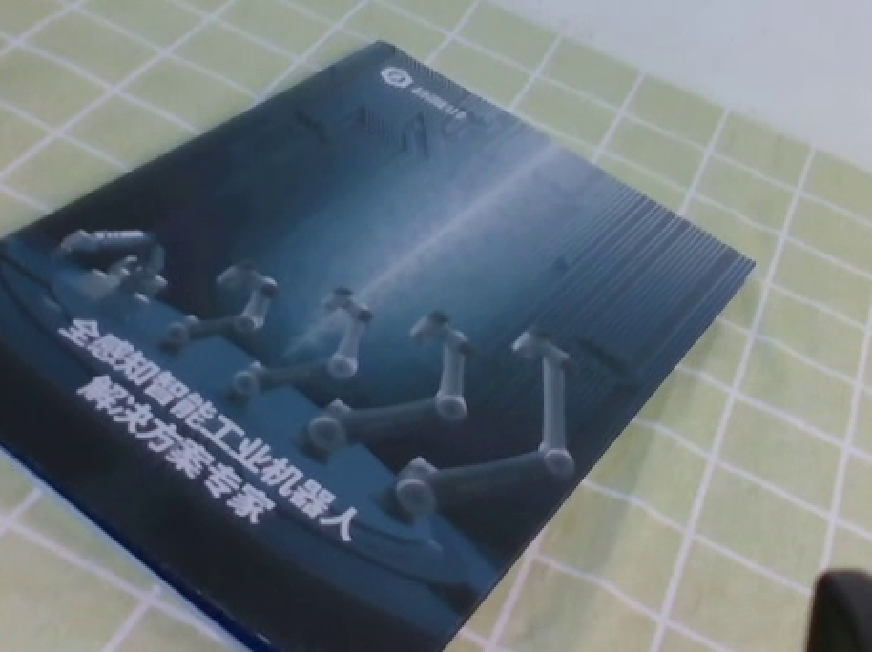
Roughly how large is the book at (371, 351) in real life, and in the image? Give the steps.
Physical size ~ 20.7 cm
Endpoints: (144, 166), (558, 504)
Size in the image = sqrt((558 - 144)**2 + (504 - 166)**2) = 534 px
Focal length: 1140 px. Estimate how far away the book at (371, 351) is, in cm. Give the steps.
Depth = focal length * physical size / size in the image = 1140 * 20.7 / 534 = 44.2 cm
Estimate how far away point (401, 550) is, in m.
0.360
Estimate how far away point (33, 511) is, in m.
0.339
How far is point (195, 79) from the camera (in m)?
0.501
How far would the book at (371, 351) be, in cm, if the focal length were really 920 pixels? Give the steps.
Depth = focal length * physical size / size in the image = 920 * 20.7 / 534 = 35.7 cm
